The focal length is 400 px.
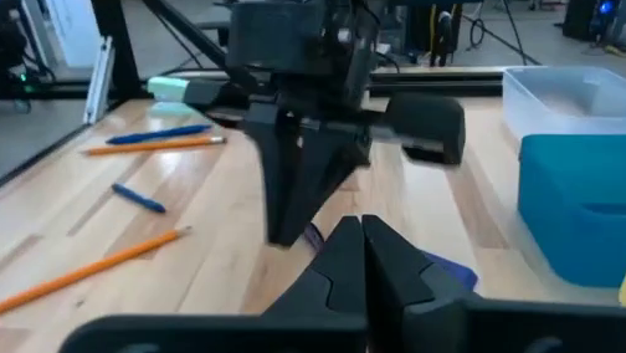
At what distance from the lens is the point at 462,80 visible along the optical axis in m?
0.676

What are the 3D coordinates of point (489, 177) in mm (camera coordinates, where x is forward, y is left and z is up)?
(437, -191, -1)

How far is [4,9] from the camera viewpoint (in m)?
0.690

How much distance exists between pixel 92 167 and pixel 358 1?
0.407 metres

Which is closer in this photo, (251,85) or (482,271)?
(251,85)

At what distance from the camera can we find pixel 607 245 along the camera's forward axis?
273mm

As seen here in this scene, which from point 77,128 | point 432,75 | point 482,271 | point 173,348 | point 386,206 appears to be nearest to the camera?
point 173,348

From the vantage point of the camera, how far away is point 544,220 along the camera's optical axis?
1.057 feet

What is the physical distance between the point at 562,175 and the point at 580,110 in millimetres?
237

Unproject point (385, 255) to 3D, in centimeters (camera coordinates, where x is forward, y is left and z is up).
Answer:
(8.0, -1.4, -1.6)

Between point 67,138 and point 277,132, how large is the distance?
0.461 metres

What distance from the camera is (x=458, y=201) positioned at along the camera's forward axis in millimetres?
397

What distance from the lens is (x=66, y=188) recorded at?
0.454 metres

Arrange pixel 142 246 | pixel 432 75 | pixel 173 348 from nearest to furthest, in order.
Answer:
pixel 173 348 < pixel 142 246 < pixel 432 75

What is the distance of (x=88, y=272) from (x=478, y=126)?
1.606ft

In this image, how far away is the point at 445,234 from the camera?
35.6cm

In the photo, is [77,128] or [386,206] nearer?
[386,206]

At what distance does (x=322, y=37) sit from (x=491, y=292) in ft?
0.718

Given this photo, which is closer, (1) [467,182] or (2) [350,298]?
(2) [350,298]

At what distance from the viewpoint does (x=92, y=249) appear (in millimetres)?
356

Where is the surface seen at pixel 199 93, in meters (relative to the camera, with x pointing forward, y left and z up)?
(0.278, 0.078, 0.057)

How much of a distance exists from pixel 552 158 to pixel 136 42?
0.702 m

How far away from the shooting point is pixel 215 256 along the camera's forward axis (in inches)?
13.43
